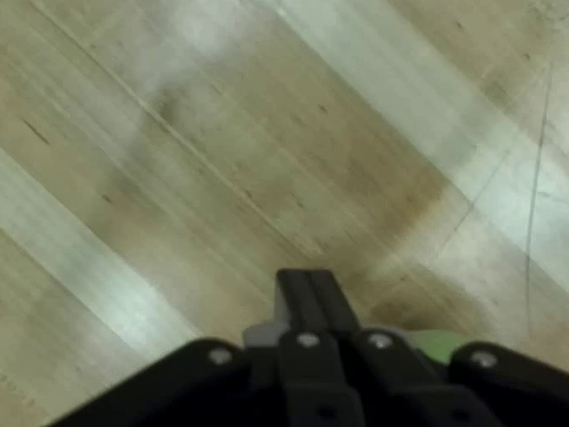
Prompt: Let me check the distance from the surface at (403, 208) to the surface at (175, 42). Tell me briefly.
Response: About 3.9 inches apart.

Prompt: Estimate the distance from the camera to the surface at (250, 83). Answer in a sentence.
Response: The surface at (250, 83) sits about 8.7 inches away.

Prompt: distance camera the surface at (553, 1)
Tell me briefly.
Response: Looks like 8.3 inches.

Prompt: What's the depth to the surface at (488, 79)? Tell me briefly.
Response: About 8.5 inches.

